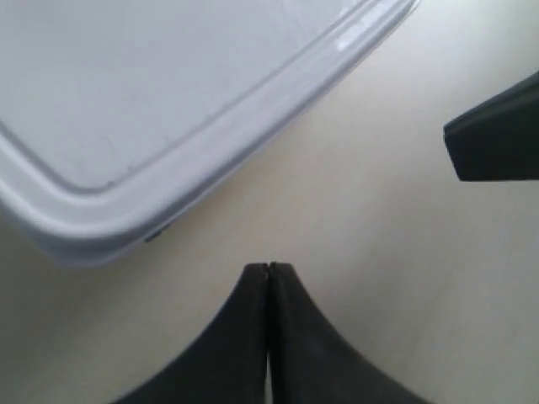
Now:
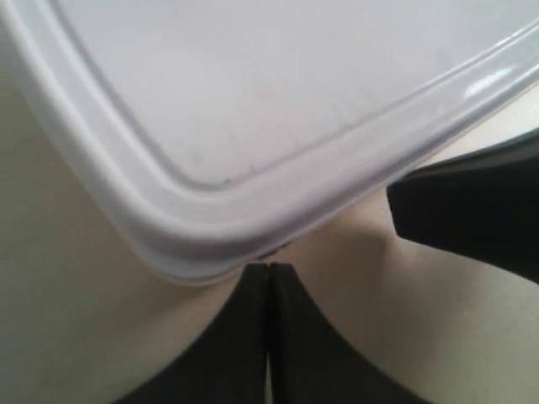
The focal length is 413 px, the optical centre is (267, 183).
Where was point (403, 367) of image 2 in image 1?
out of view
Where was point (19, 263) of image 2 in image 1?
out of view
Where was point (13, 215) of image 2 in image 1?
out of view
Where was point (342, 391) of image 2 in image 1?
on the gripper
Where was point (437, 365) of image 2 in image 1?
out of view
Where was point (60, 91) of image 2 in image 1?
out of view
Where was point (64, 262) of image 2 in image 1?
out of view
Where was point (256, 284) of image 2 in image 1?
on the gripper
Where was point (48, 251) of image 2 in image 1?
out of view
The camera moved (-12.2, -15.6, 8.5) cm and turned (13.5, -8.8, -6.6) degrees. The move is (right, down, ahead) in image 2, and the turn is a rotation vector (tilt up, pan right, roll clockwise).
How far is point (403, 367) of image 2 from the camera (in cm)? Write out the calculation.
In image 1: out of view, so can't triangulate
Depth by eye ≈ 14.7 cm
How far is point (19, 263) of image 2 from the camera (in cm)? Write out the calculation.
In image 1: out of view, so can't triangulate
Depth by eye ≈ 13.5 cm
